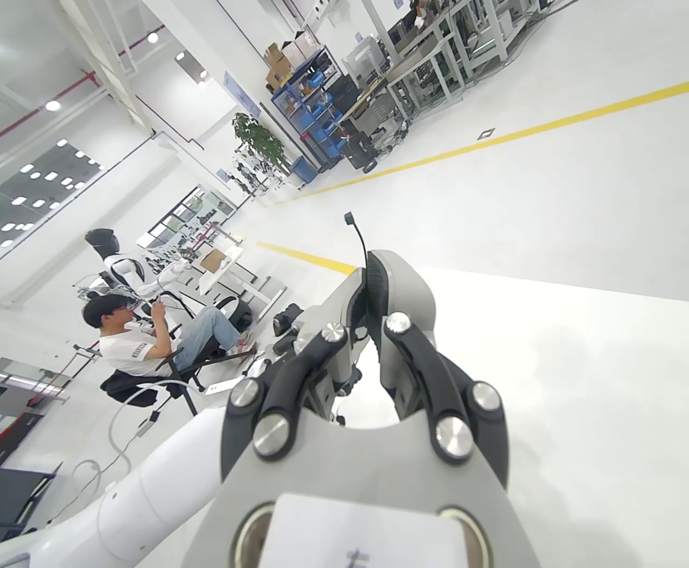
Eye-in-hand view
(1) Which has the larger depth value, pixel (501, 17) or pixel (511, 191)?
Solution: pixel (501, 17)
(2) Quick one: depth of pixel (392, 212)? I need it in m.
Solution: approximately 2.37 m
(3) What is the distance between the camera and pixel (436, 240)? I need it in m.
Solution: approximately 1.73 m
(4) Depth of pixel (131, 338) from the viewer? I need it in m.
Solution: approximately 1.71 m
(5) distance from camera to pixel (408, 356)? I need it in m.
Solution: approximately 0.08 m
